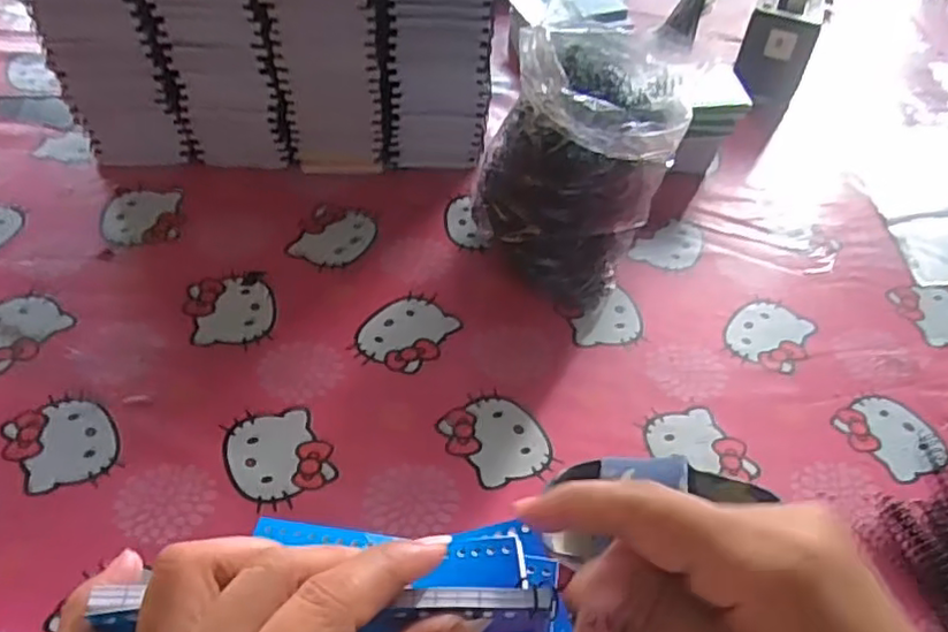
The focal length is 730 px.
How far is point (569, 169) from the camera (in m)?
0.538
